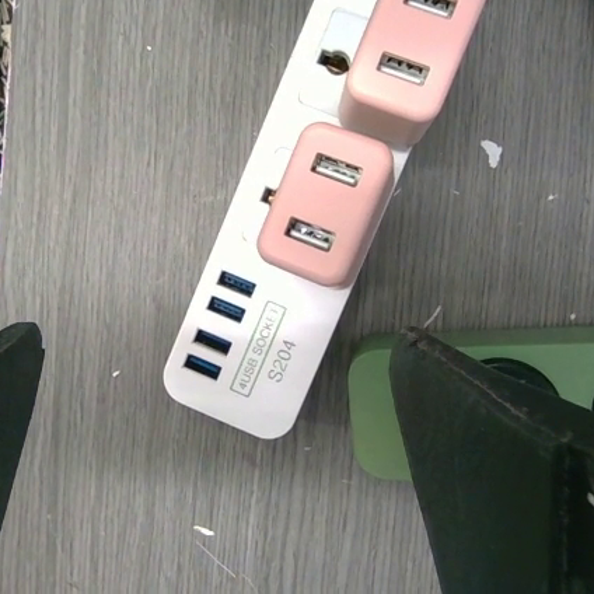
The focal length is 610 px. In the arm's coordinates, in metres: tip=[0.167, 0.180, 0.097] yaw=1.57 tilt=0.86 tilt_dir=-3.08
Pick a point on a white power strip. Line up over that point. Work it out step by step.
White power strip: pixel (248, 349)
Spot straight below the gripper: (225, 314)
Gap right in the image ≈ 0.007 m
Gap up in the image ≈ -0.011 m
Image right, in the arm's axes = (cos(yaw), sin(yaw)) = (cos(1.57), sin(1.57)) = (0.001, 1.000)
Image up, in the arm's axes = (-sin(yaw), cos(yaw)) = (-1.000, 0.001)
Move = gap right * image right + gap up * image up = 0.007 * (0.001, 1.000) + (-0.011) * (-1.000, 0.001) = (0.011, 0.007) m
Goal = tip + move = (0.167, 0.180) + (0.011, 0.007) = (0.178, 0.187) m
Length of the move = sqrt(0.011^2 + 0.007^2) = 0.013 m
Already lined up (within 0.02 m)? 0.013 < 0.02, so yes
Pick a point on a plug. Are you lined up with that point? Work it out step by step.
Plug: pixel (416, 34)
Spot straight below the gripper: (225, 314)
Gap right in the image ≈ 0.052 m
Gap up in the image ≈ 0.076 m
Image right, in the arm's axes = (cos(yaw), sin(yaw)) = (cos(1.57), sin(1.57)) = (0.001, 1.000)
Image up, in the arm's axes = (-sin(yaw), cos(yaw)) = (-1.000, 0.001)
Move = gap right * image right + gap up * image up = 0.052 * (0.001, 1.000) + 0.076 * (-1.000, 0.001) = (-0.076, 0.052) m
Goal = tip + move = (0.167, 0.180) + (-0.076, 0.052) = (0.091, 0.232) m
Length of the move = sqrt((-0.076)^2 + 0.052^2) = 0.092 m
Lined up (within 0.02 m)? 0.092 >= 0.02, so no
